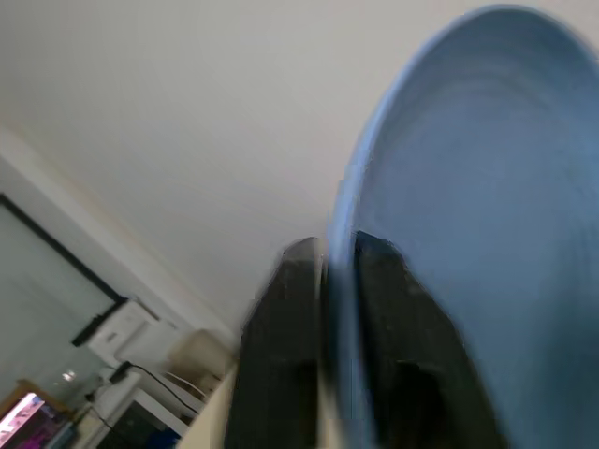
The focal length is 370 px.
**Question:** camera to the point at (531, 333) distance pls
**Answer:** 15.8 centimeters

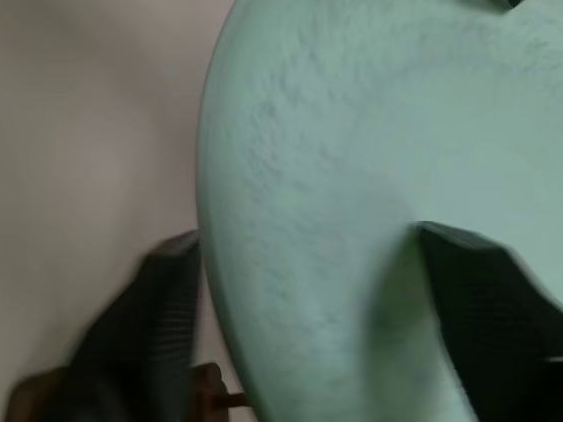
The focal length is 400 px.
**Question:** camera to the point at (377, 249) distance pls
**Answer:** 10.2 centimeters

